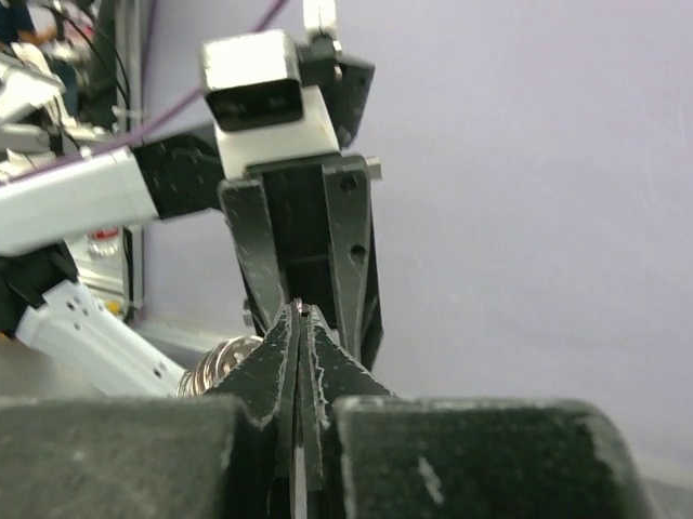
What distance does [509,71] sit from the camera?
573mm

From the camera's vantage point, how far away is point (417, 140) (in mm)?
620

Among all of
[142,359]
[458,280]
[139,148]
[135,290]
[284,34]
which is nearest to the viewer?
[284,34]

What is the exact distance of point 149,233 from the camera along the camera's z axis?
2.381 feet

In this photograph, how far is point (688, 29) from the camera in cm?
53.8

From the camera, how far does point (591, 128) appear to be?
59.1 centimetres

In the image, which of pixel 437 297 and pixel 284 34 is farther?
pixel 437 297

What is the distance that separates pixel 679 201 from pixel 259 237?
23.91 inches

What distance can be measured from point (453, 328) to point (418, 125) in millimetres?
310

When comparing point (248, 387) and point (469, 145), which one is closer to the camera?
point (248, 387)

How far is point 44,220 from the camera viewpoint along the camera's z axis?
0.352 metres

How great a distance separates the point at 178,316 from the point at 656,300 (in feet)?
2.378

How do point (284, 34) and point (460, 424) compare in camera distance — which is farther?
point (284, 34)

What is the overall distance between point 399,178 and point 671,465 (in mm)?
628

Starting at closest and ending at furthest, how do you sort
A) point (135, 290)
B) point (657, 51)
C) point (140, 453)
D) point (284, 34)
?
1. point (140, 453)
2. point (284, 34)
3. point (657, 51)
4. point (135, 290)

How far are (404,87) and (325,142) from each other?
40.3 cm

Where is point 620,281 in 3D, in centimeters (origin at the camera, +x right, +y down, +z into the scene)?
(37.3, 3.0, 67.0)

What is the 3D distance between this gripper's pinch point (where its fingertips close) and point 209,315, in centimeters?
67.2

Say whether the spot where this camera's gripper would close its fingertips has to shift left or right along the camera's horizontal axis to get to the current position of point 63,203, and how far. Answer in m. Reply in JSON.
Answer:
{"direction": "left", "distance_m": 0.205}

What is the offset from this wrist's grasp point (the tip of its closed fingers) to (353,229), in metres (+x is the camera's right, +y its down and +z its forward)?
(0.018, -0.031, 0.072)

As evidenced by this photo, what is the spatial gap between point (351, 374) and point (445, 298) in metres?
0.642

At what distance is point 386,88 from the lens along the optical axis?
59.7cm

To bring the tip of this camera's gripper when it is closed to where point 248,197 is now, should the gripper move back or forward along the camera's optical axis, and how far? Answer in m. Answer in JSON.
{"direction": "forward", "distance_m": 0.065}

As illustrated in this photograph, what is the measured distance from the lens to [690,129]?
58.0 centimetres

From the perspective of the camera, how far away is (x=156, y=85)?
0.598 metres

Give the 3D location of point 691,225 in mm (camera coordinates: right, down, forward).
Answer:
(434, -43, 628)

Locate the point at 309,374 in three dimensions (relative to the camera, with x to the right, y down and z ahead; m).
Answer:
(-0.007, 0.022, 0.090)
